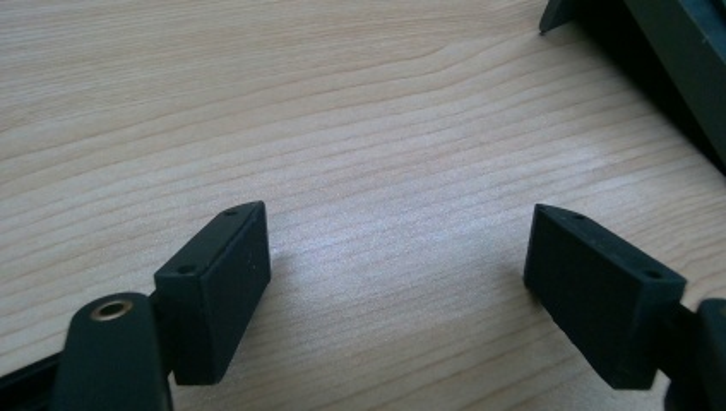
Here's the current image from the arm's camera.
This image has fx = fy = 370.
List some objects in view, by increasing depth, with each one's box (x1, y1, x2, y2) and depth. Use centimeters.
1. black plastic object: [0, 202, 271, 411], 5.7 cm
2. black plastic object: [524, 206, 726, 409], 7.3 cm
3. black plastic object: [539, 0, 726, 173], 11.9 cm

